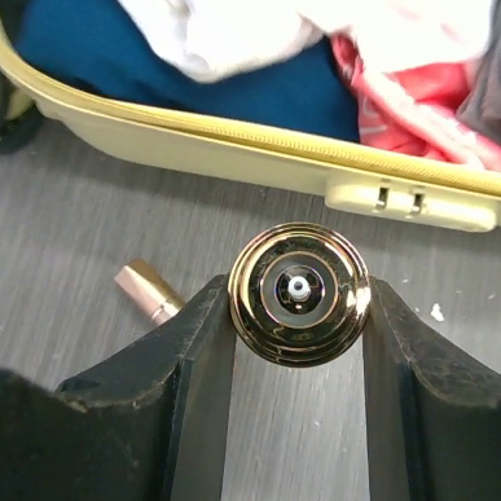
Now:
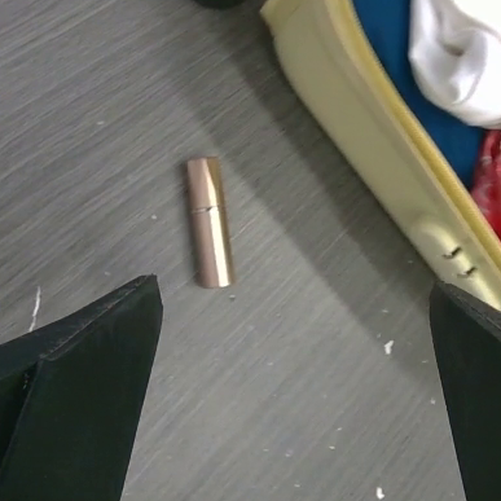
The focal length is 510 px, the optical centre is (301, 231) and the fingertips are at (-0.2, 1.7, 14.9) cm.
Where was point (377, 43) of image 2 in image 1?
[110, 74]
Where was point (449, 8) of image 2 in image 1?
out of view
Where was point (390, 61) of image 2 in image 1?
[144, 75]
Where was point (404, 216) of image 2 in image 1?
[322, 192]
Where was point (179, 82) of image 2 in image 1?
[40, 236]
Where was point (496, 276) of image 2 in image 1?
[444, 188]
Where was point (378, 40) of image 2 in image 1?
[113, 69]
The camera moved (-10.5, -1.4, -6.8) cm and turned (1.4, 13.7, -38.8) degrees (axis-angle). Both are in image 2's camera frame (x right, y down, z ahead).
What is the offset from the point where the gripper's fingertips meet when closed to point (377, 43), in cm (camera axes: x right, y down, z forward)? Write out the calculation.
In image 1: (110, 74)
Lens distortion: small
Without the rotation = (110, 74) rotated by (-1.4, -13.7, 38.8) degrees = (125, -61)
Shift in x = 125 - 377 = -252 px
Pixels from centre = 125 - 301 = -176 px
Depth = (focal length × move right - pixels from centre × move ahead) / shift = (510 × (-10.5) - (-176) × (-6.8)) / (-252) = (-5355 - 1196.8) / (-252) = -6551.8 / (-252) = 26.0 cm
Right of the camera = (x - centre x) × depth / focal length = (377 - 301) × 26.0 / 510 = 3.9 cm
Down from the camera = (y - centre y) × depth / focal length = (43 - 231) × 26.0 / 510 = -9.6 cm
Offset = (right, down, depth) - fingertips = (3.9, -9.6, 26.0) - (-0.2, 1.7, 14.9) = (4.1, -11.3, 11.1) cm
If I closed now, would that point be between the fingertips? no
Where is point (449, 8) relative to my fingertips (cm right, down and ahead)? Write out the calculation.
In image 1: out of view, so can't triangulate
Depth by eye ≈ 25.8 cm
Right of the camera ≈ 7.6 cm
Down from the camera ≈ -11.4 cm
Offset = (right, down, depth) - fingertips = (7.6, -11.4, 25.8) - (-0.2, 1.7, 14.9) = (7.8, -13.1, 10.9) cm
If I closed now, would that point be between the fingertips? no
